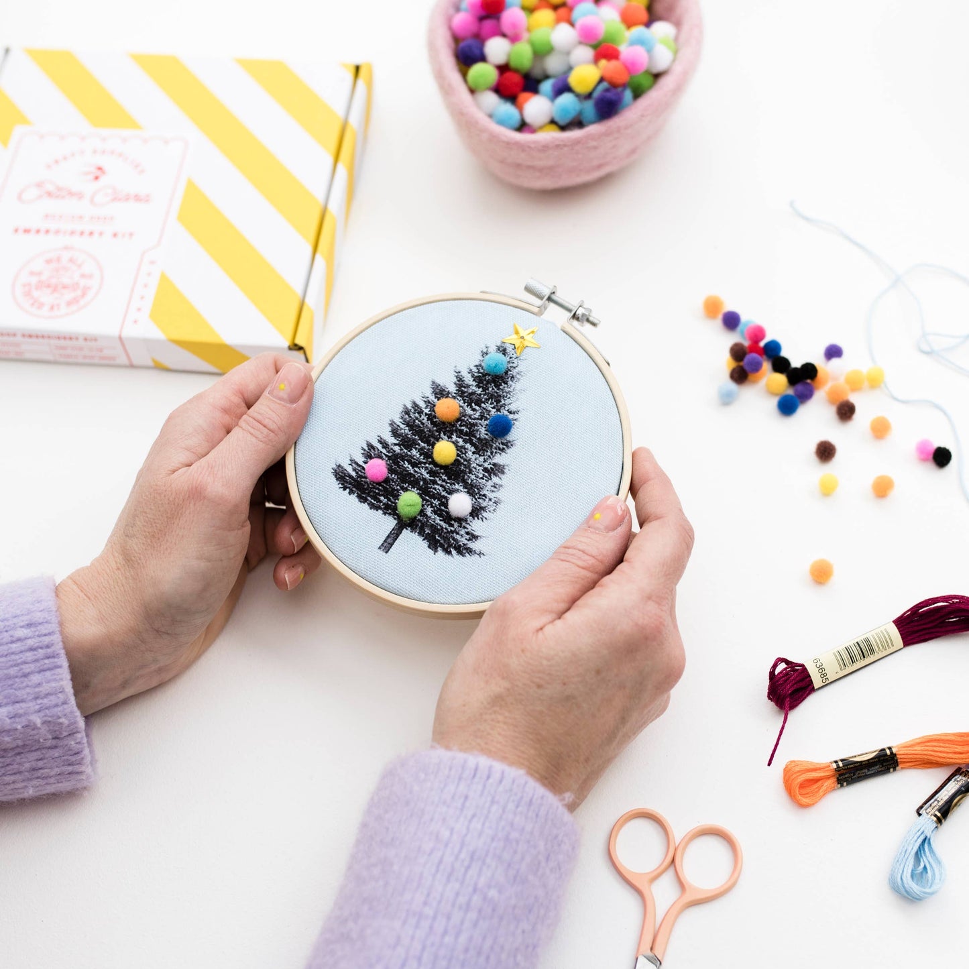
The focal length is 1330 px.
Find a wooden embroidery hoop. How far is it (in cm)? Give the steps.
Position in the image: (379, 319)
Endpoints: (338, 572), (579, 304)
Size in the image = √((579 - 338)² + (572 - 304)²) = 360 px
Physical size ≈ 15.0 cm
Depth = focal length × physical size / size in the image = 1330 × 15.0 / 360 = 55.4 cm
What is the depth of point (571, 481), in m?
0.558
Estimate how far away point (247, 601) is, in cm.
60.4
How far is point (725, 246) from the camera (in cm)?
69.4
